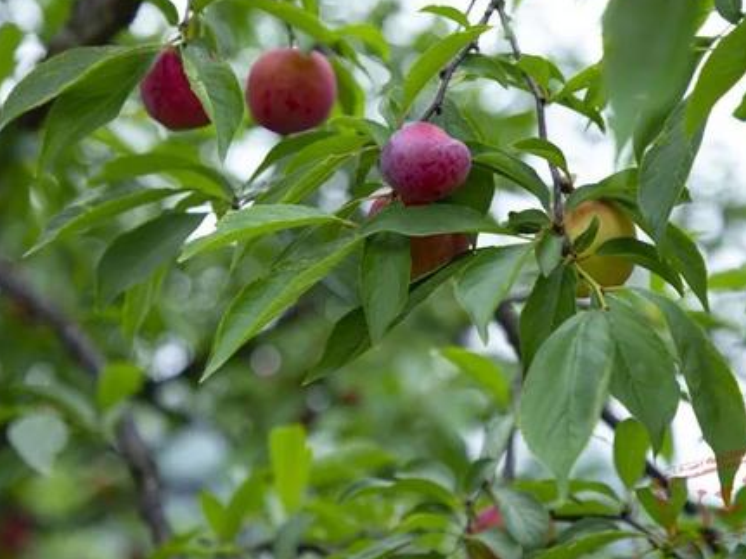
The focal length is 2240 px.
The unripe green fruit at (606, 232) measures 4.3 cm across.
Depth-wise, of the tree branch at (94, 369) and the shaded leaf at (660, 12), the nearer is the shaded leaf.
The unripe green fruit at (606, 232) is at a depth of 109.0 cm.
